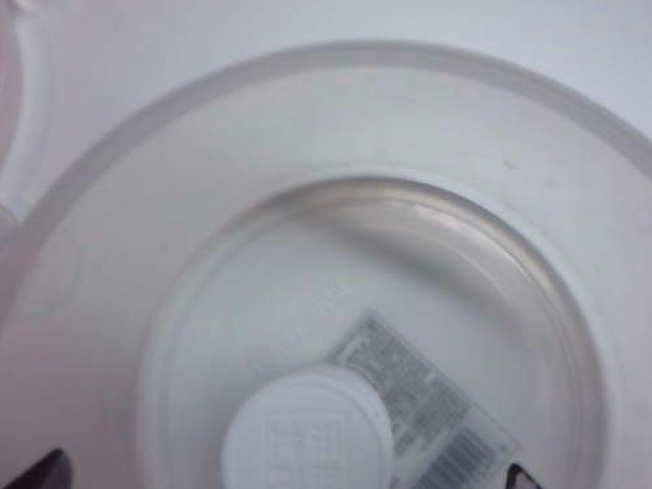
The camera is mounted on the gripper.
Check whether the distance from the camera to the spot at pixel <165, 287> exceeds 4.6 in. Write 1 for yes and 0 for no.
1
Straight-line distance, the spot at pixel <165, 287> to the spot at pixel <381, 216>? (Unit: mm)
about 72 mm
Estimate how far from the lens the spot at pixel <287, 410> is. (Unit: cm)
about 11.5 cm
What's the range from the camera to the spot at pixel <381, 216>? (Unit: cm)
about 18.9 cm
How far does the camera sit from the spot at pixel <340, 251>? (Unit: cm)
about 18.8 cm
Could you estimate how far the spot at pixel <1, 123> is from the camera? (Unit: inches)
about 7.9 in
